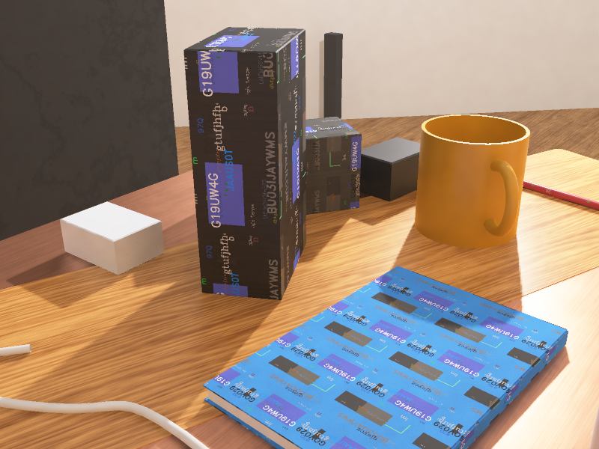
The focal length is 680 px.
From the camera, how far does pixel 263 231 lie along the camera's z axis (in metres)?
0.48

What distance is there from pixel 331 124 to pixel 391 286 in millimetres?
216

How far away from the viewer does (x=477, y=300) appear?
474mm

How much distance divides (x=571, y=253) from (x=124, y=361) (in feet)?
1.21

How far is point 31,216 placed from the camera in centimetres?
86.5

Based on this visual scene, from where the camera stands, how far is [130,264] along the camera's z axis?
1.774 feet

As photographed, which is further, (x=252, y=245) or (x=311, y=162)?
(x=311, y=162)

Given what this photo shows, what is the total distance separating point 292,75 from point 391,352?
0.20 metres

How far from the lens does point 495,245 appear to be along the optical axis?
57.6cm

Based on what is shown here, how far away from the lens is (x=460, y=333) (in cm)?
43.7

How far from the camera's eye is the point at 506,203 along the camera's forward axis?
522 millimetres

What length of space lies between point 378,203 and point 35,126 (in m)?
0.45

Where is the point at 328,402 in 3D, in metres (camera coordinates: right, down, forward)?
(0.016, 0.098, 0.376)

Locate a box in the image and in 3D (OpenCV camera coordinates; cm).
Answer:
(112,237), at (-14.5, 1.0, 52.6)

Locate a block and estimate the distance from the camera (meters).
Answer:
(389, 168), 0.653 meters

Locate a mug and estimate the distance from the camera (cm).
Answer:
[470,179], 54.9 cm

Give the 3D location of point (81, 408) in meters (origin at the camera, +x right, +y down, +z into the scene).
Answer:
(-0.123, 0.104, 0.383)

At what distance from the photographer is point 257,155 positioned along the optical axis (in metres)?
0.45

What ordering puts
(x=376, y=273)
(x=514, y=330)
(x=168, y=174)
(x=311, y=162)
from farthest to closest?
(x=168, y=174) > (x=311, y=162) > (x=376, y=273) > (x=514, y=330)

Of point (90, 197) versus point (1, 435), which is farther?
point (90, 197)
